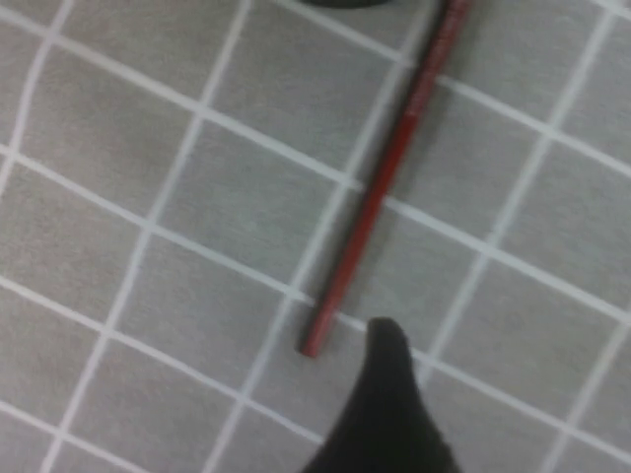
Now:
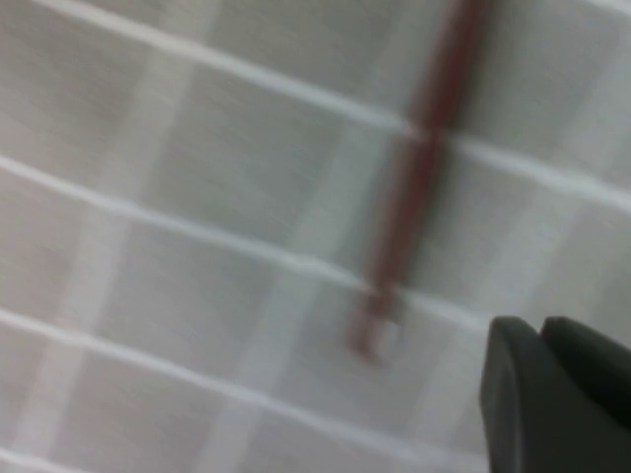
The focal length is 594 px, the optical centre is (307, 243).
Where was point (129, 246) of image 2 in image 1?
[158, 261]
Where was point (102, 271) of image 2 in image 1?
[133, 277]
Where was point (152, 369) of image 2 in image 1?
[159, 359]
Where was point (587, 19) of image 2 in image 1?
[513, 138]
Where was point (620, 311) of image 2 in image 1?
[525, 357]
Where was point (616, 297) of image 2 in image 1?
[523, 345]
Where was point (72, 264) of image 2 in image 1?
[111, 269]
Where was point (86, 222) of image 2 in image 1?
[128, 238]
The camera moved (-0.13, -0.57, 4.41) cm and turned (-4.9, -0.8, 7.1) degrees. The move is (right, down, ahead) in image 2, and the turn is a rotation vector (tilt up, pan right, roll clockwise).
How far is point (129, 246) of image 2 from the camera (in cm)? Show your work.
Same point in image 1: (158, 261)
Lens distortion: small
Corrected for the turn = (158, 261) rotated by (4.9, 0.8, -7.1) degrees = (167, 228)
Disparity in x = 167 - 129 = 38 px
Pixels from centre = 167 - 307 = -140 px
Depth = (focal length * move right - pixels from centre * move ahead) / disparity = (594 * (-0.13) - (-140) * 4.41) / 38 = (-77.22 - (-617.4)) / 38 = 540.18 / 38 = 14.2 cm
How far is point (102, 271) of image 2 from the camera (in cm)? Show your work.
Same point in image 1: (133, 277)
Lens distortion: small
Corrected for the turn = (133, 277) rotated by (4.9, 0.8, -7.1) degrees = (145, 247)
Disparity in x = 145 - 102 = 43 px
Pixels from centre = 145 - 307 = -162 px
Depth = (focal length * move right - pixels from centre * move ahead) / disparity = (594 * (-0.13) - (-162) * 4.41) / 43 = (-77.22 - (-714.42)) / 43 = 637.2 / 43 = 14.8 cm
